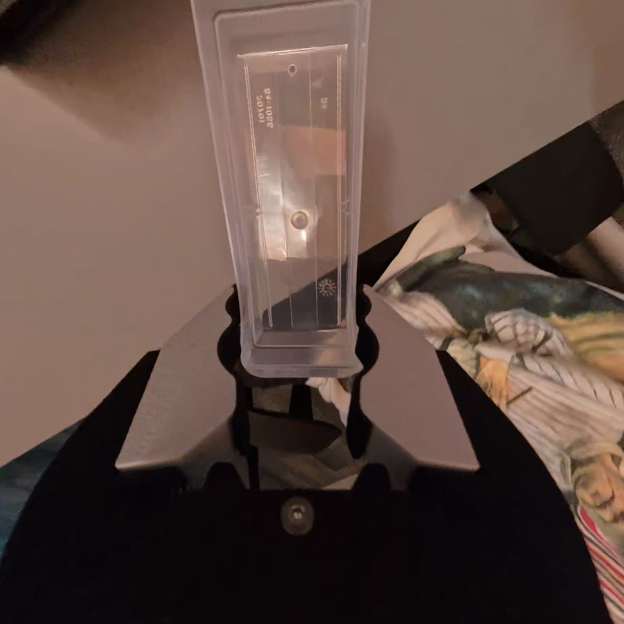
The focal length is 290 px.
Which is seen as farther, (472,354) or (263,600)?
(472,354)

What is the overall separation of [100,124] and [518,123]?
1.055 ft

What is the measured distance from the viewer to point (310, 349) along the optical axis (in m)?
0.14

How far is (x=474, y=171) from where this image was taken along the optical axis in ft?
0.87

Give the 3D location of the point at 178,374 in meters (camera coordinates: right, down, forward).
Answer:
(-0.039, 0.018, 0.081)

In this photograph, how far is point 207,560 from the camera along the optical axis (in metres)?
0.04

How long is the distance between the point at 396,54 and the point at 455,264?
231 mm

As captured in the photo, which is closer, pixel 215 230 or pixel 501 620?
pixel 501 620

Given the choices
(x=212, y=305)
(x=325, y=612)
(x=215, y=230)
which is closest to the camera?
(x=325, y=612)

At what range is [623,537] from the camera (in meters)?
0.24

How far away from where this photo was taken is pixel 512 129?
250 mm

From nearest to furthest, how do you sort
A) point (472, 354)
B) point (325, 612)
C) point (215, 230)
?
1. point (325, 612)
2. point (215, 230)
3. point (472, 354)

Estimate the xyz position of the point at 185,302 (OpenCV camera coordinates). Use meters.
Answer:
(-0.130, -0.010, 0.288)

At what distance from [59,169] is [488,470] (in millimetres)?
297

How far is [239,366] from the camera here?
0.42m

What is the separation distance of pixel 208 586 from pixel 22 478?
8.200 ft

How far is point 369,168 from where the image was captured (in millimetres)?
246

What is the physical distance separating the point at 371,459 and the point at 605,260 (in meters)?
0.56

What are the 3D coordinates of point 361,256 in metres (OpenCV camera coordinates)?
(0.055, -0.065, 0.338)

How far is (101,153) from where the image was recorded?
0.667ft

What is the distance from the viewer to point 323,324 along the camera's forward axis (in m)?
0.14

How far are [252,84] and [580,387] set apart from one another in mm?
316
